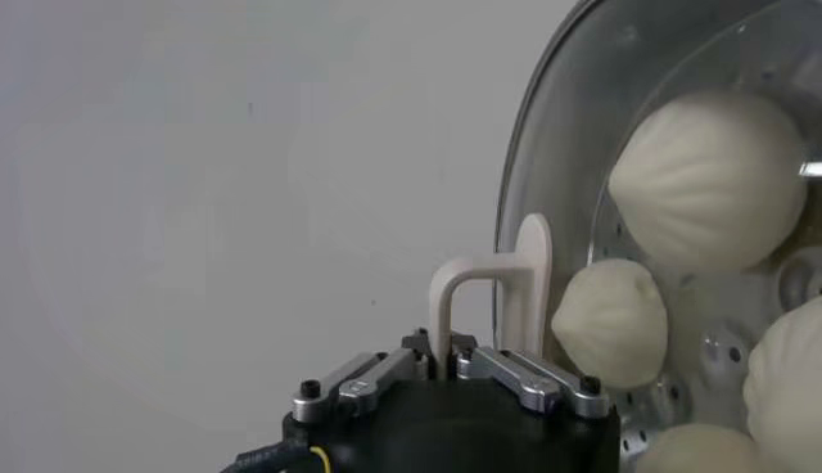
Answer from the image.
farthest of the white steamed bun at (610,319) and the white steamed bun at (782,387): the white steamed bun at (610,319)
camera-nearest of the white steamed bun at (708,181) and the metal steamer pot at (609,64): the white steamed bun
